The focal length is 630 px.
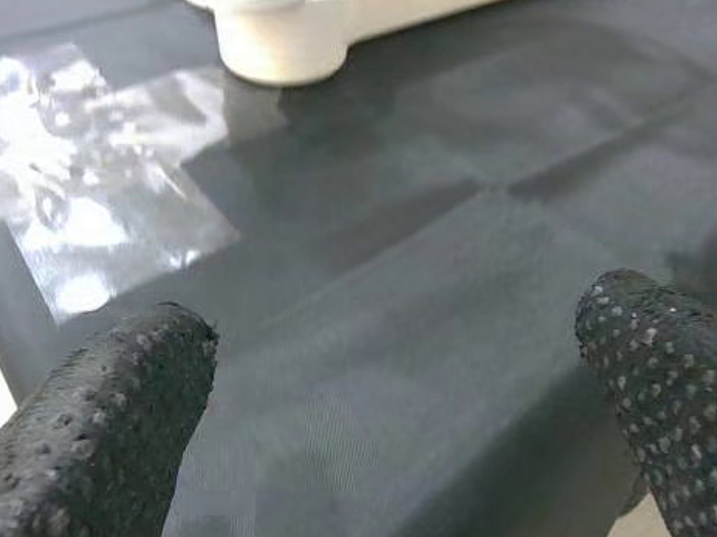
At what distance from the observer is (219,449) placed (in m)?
0.17

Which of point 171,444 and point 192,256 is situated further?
point 192,256

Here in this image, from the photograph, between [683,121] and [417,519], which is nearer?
[417,519]

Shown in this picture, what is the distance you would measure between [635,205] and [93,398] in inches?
8.63

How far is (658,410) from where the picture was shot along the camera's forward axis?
0.269 feet

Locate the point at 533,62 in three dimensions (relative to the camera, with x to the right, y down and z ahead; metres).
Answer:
(0.087, -0.102, 0.304)

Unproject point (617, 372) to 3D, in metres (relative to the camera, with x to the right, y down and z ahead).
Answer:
(0.039, 0.016, 0.093)

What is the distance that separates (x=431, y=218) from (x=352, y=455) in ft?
0.32

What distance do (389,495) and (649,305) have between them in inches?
3.70

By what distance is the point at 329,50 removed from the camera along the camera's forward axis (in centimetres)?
27.7

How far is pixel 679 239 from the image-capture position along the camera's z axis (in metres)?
0.22

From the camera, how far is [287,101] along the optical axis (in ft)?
0.90

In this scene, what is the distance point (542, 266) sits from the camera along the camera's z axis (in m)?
0.21

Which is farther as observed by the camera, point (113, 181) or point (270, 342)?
point (113, 181)

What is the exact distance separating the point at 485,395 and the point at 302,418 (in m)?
0.05

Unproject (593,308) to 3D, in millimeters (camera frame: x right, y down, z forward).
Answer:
(38, 6, 100)

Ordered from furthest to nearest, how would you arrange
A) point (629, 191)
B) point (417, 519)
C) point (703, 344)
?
point (629, 191), point (417, 519), point (703, 344)

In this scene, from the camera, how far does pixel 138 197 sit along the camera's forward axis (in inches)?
9.07

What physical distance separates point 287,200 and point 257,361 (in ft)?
0.23

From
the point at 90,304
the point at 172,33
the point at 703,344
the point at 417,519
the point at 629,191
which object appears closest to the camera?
the point at 703,344

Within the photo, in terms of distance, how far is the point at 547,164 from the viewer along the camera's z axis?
0.821 feet

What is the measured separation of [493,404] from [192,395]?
107 millimetres

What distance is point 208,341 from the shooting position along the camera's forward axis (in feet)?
0.32
